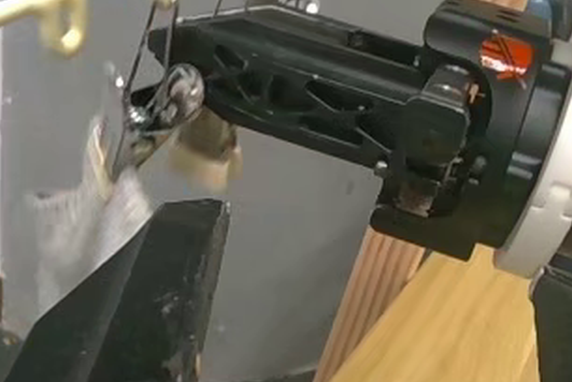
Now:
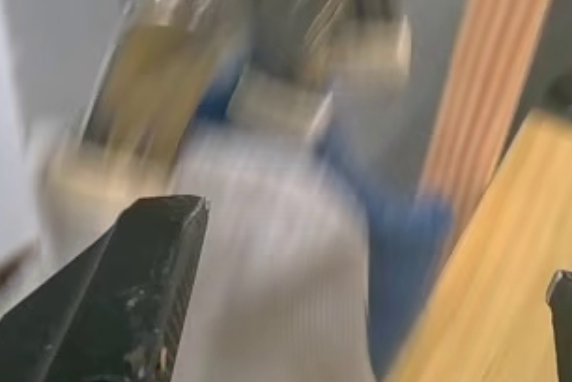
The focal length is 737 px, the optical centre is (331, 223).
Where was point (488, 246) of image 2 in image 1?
[401, 330]
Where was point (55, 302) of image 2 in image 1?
on the gripper
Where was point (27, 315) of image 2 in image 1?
on the gripper
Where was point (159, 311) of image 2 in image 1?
on the gripper
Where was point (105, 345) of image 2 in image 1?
on the gripper
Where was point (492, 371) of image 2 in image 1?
out of view
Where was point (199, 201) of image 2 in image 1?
on the gripper
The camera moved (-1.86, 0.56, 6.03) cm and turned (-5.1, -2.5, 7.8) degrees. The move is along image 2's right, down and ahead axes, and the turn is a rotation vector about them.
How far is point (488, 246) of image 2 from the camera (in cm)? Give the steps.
Same point in image 1: (401, 330)
Lens distortion: small
Corrected for the turn = (401, 330) rotated by (5.1, 2.5, -7.8) degrees = (442, 252)
Shift in x = 442 - 488 = -46 px
Pixels from centre = 442 - 331 = 111 px
Depth = (focal length * move right - pixels from centre * move ahead) / shift = (737 * (-1.86) - 111 * 6.03) / (-46) = (-1370.82 - 669.33) / (-46) = -2040.15 / (-46) = 44.4 cm
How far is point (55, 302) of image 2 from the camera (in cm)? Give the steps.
Same point in image 1: it moves with the camera, so can't triangulate
Estimated depth ≈ 7.1 cm
